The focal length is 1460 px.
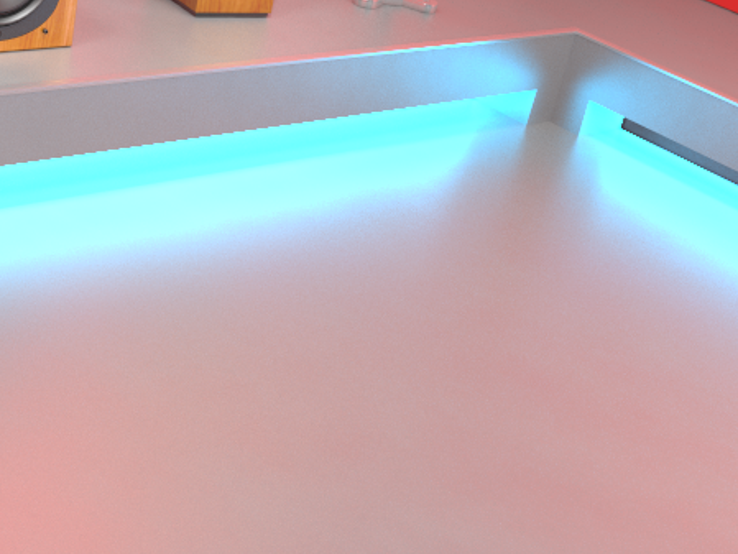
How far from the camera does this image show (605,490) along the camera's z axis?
237 centimetres

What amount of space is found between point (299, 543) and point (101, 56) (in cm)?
129

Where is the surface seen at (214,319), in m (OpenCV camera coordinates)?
(-0.28, 0.08, 2.59)

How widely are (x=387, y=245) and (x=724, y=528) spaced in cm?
99

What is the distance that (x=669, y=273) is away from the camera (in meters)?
3.24

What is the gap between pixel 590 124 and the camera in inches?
156

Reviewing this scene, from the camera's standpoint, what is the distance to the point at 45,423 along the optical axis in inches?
85.8

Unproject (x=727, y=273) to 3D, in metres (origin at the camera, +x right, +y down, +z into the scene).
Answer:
(0.79, 0.00, 3.31)

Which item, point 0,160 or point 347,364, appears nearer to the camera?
point 347,364

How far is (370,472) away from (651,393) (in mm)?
690

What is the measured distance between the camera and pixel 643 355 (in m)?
2.85

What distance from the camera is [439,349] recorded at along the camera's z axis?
2.68m

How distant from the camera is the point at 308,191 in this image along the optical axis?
126 inches

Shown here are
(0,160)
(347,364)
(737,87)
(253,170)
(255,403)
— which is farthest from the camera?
(737,87)

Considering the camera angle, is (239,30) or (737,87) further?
(737,87)

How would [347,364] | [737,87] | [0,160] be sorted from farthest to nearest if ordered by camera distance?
[737,87], [0,160], [347,364]

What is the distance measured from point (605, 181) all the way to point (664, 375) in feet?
3.22

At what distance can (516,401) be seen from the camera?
8.43ft

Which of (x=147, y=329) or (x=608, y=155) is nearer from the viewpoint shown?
(x=147, y=329)

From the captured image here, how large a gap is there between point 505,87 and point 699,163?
1.89ft

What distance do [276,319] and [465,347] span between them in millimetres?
357

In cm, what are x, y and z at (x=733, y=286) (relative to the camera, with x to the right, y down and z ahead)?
(79, 2, 325)

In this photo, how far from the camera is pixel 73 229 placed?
279 centimetres
